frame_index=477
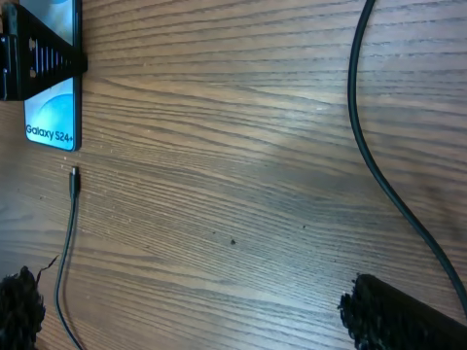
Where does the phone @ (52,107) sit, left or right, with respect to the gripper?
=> left
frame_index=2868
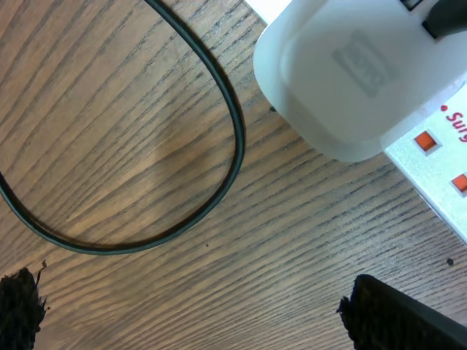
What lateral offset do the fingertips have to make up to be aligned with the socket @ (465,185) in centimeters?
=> right: 10.0
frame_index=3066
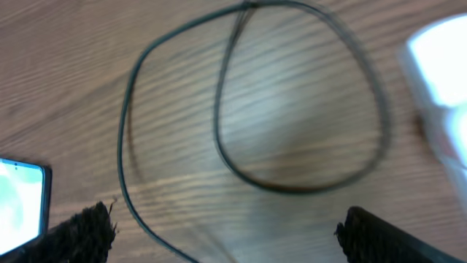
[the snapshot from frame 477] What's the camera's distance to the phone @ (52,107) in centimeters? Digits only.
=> 31.2
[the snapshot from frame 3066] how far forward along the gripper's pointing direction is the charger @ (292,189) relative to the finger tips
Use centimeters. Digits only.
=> 10.6
